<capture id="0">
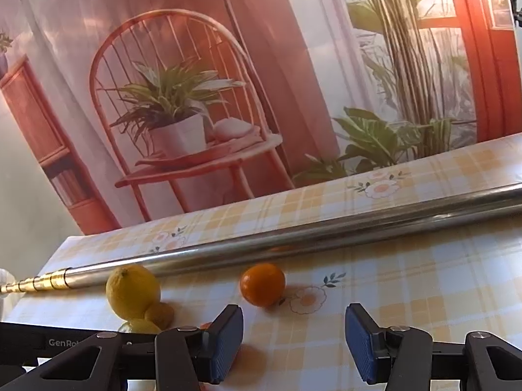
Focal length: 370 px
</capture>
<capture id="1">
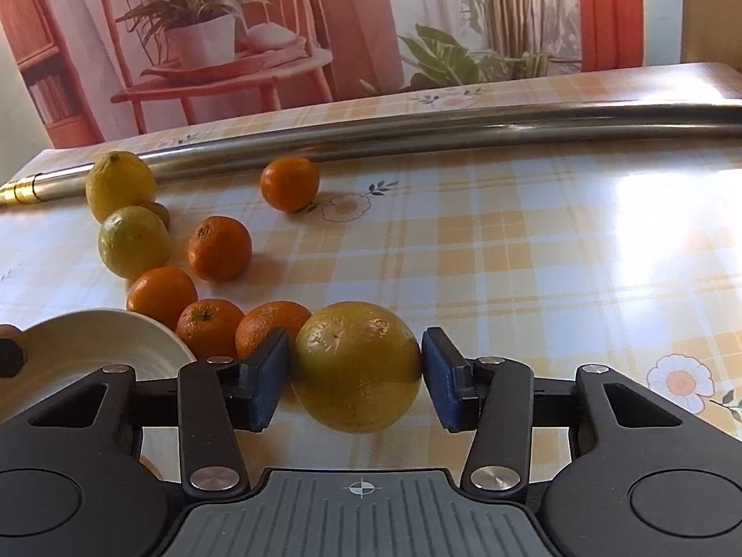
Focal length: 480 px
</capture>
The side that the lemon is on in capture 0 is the left.
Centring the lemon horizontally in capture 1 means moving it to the right.
